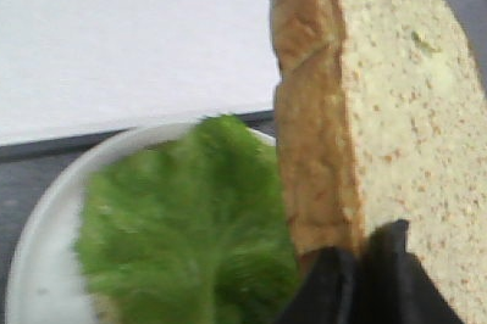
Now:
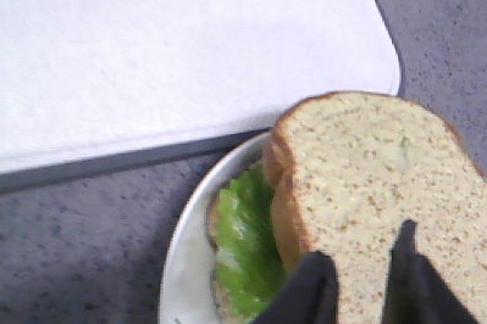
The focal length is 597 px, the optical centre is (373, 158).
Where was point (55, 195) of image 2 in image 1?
out of view
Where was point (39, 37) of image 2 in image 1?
out of view
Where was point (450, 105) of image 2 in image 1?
hidden
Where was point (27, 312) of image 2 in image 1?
out of view
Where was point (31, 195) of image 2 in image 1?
out of view
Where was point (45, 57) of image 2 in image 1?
out of view
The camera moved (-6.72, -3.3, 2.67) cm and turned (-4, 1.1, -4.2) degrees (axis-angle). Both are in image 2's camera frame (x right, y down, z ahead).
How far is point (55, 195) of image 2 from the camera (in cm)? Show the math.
In image 1: out of view, so can't triangulate
Depth ≈ 21.3 cm
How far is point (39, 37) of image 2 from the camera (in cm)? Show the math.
In image 1: out of view, so can't triangulate
Depth ≈ 22.3 cm
